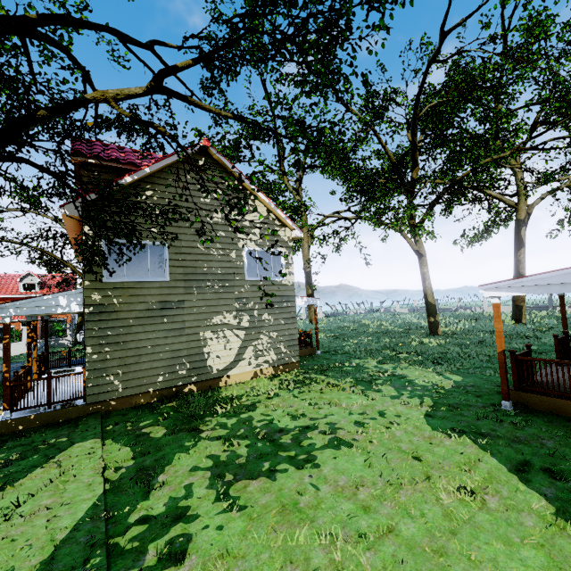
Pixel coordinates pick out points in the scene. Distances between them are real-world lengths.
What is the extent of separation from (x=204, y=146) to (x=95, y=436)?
7.35 m

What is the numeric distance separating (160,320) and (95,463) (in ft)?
15.9

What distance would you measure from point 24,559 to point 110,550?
112cm

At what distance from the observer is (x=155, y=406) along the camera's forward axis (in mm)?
8922

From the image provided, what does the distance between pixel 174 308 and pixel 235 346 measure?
2805mm

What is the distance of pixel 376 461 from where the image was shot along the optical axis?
17.4ft

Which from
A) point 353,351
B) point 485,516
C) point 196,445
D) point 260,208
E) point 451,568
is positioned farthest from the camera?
point 353,351

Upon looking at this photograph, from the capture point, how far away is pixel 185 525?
4.03 m

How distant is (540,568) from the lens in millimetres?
3098

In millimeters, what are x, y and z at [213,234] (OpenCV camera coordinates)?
(-2850, -2036, 11328)

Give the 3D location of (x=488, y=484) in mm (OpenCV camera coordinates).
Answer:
(3194, 3138, 4492)

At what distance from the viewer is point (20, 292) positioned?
3634cm

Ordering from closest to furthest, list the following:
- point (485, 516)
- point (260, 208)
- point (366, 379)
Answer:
1. point (485, 516)
2. point (366, 379)
3. point (260, 208)

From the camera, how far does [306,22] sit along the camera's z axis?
456 cm

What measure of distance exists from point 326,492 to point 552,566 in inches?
106

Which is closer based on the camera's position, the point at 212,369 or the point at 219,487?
the point at 219,487

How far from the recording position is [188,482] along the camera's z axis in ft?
16.5

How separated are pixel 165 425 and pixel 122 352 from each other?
3.08 metres

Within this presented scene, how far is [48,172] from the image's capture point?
5.39m

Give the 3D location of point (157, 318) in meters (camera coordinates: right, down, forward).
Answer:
(-4.46, 1.13, 9.95)

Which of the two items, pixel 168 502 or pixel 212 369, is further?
pixel 212 369

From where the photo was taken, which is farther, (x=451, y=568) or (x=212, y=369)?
(x=212, y=369)

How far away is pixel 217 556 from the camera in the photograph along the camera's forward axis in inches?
138
